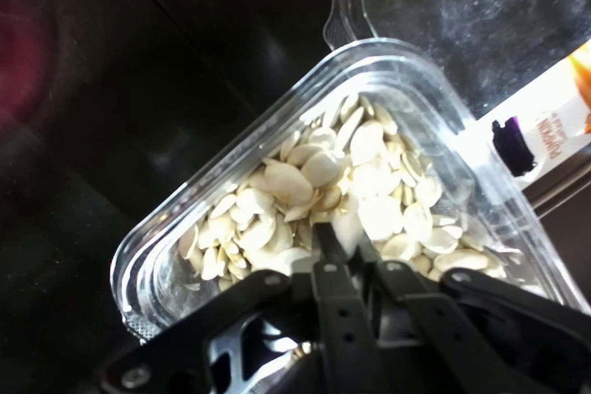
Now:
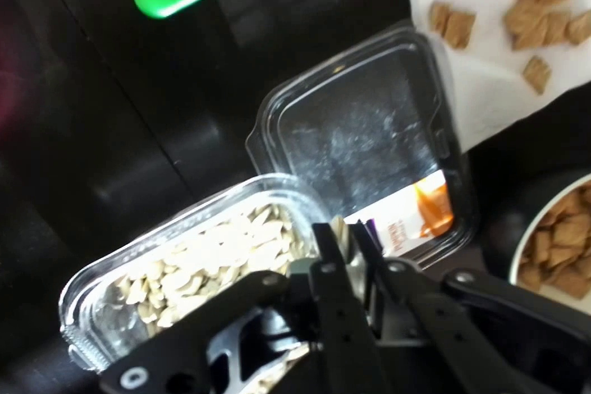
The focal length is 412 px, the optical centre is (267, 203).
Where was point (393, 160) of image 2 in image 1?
[533, 26]
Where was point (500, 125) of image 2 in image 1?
out of view
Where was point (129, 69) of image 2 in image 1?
out of view
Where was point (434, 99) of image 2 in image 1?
out of view
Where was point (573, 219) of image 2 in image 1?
out of view
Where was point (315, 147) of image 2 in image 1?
[418, 28]
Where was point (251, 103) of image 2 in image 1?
out of view
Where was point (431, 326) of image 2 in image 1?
on the gripper
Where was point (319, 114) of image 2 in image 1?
out of view
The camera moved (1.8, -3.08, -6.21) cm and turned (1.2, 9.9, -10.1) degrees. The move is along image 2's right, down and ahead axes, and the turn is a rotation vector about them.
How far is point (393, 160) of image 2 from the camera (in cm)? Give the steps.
Match in image 1: (533, 26)
Lens distortion: small
Corrected for the turn = (533, 26) rotated by (-1.2, -9.9, 10.1) degrees = (463, 90)
Shift in x = 463 − 393 = 70 px
Pixels from centre = 463 − 267 = 196 px
Depth = (focal length × move right − pixels from centre × move ahead) ÷ shift = (412 × 1.8 − 196 × (-6.21)) ÷ 70 = (741.6 − (-1217.16)) ÷ 70 = 1958.76 ÷ 70 = 28.0 cm
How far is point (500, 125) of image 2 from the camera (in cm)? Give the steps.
Match in image 1: out of view, so can't triangulate
Estimated depth ≈ 29.0 cm
